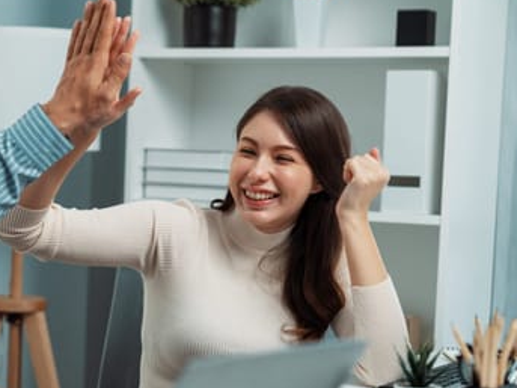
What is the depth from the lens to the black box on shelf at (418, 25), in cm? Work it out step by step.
Opposite edges: (395, 28), (435, 28)
True size across the line of sight ≈ 7.4 cm
Apparent size = 435 − 395 = 40 px
Focal length ≈ 1920 px
Depth = focal length × true size ÷ apparent size = 1920 × 7.4 ÷ 40 = 355.2 cm
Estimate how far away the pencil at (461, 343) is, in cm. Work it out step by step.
Opposite edges: (453, 324), (467, 361)
True size across the line of sight ≈ 4.9 cm
Apparent size = √((467 − 453)² + (361 − 324)²) = 40 px
Depth = focal length × true size ÷ apparent size = 1920 × 4.9 ÷ 40 = 235.2 cm
